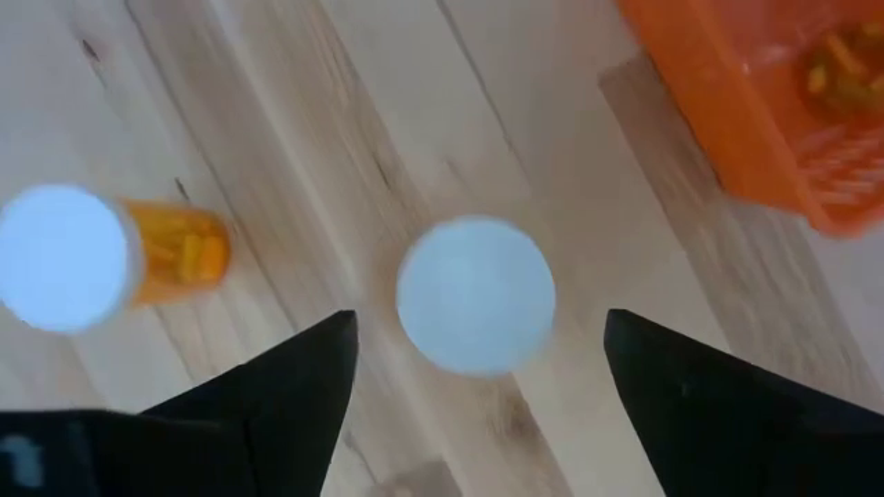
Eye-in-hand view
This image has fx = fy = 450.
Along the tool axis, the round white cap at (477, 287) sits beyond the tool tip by 0.7 inches.
